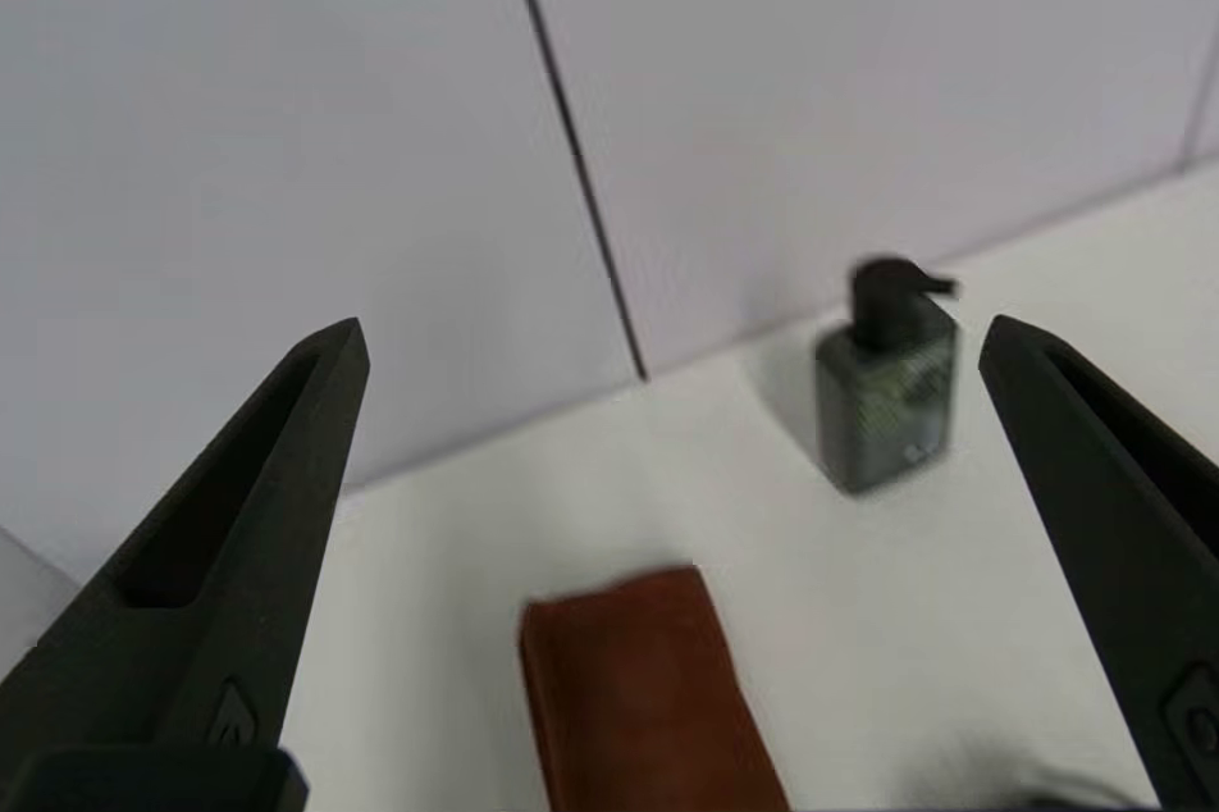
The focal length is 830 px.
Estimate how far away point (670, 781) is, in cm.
34.8
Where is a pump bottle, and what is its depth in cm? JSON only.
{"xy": [889, 382], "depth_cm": 39.4}
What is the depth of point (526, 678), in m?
0.393
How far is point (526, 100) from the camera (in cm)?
40.1
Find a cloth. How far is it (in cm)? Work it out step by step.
Location: (642, 692)
Edges: (535, 741), (739, 686)
Span in the image = √((739 - 535)² + (741 - 686)²) = 211 px
Real span ≈ 9.6 cm
Distance = focal length × real span / span in the image = 830 × 9.6 / 211 = 37.8 cm
